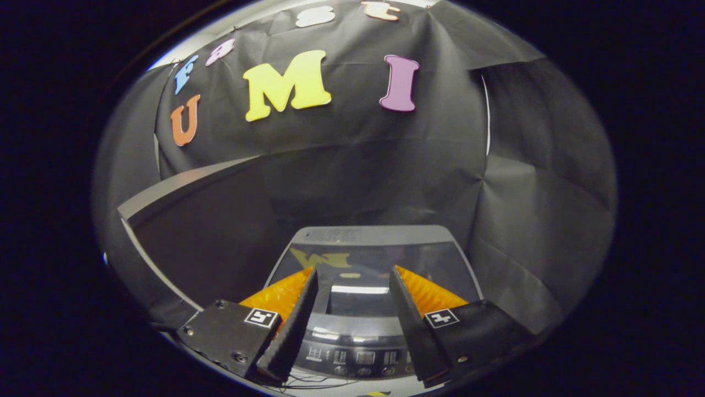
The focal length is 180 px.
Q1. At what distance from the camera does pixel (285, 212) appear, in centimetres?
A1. 80.3 centimetres

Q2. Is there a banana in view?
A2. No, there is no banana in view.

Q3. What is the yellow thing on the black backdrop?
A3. It is a cutout of the letter M.

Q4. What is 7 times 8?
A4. Fifty-six

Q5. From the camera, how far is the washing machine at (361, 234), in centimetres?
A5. 36.6 centimetres

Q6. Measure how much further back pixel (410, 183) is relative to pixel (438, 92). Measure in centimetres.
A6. 24.1 centimetres

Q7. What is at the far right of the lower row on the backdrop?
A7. A purple letter I

